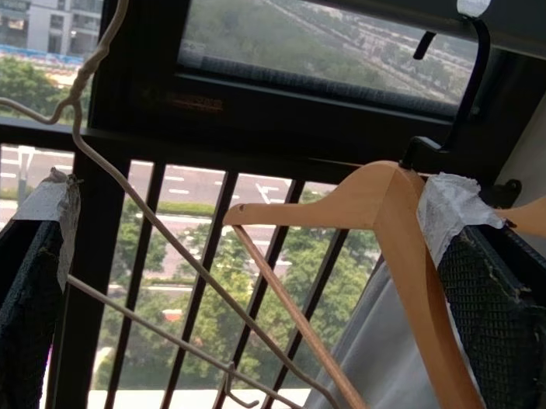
How far is the surface at x=5, y=198 to the surface at x=106, y=373? Give it in centimeters. Answer in a sentence.
The distance is about 49.1 centimetres.

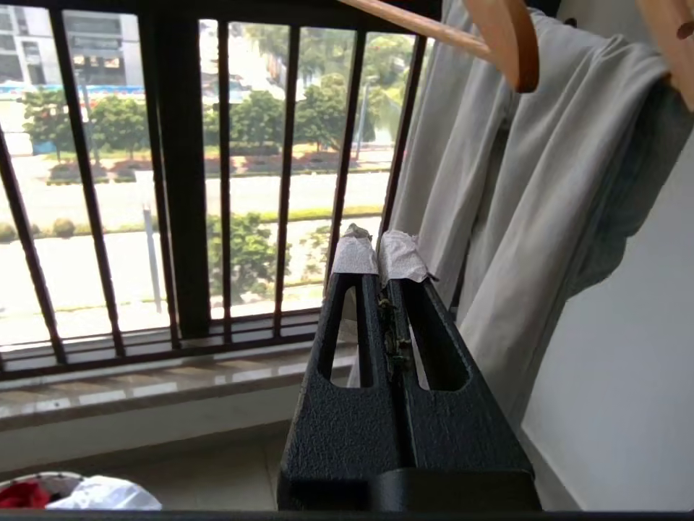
How far is the surface at x=164, y=352 to the surface at x=150, y=333? Give it in centimeters. Answer in a sentence.
The distance is about 6.2 centimetres.

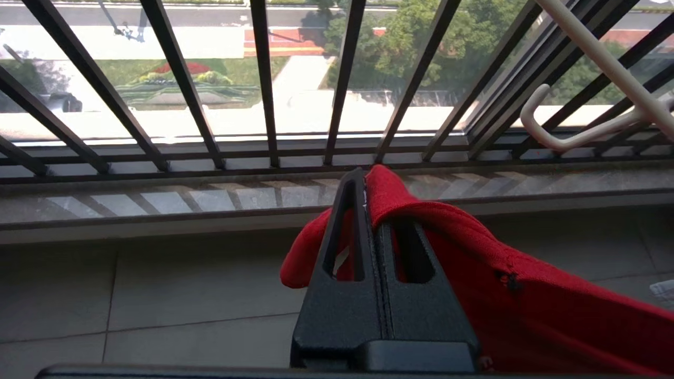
How far is the surface at x=486, y=196 to the surface at x=277, y=299? Give it in centimeters. Answer in a sentence.
The distance is about 71.4 centimetres.

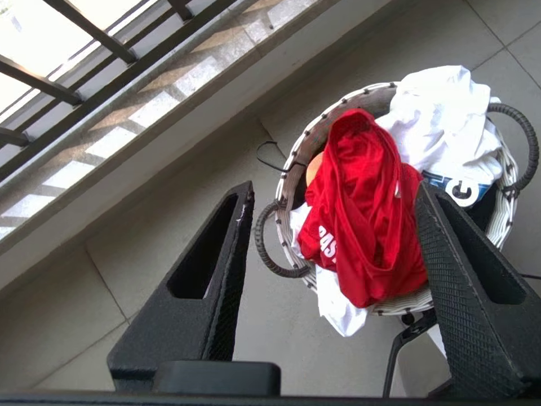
How far is the white cloth at pixel x=442, y=118 to the red garment at pixel x=369, y=214? Give it in centimeters. Answer in a sentence.
The distance is about 20.1 centimetres.

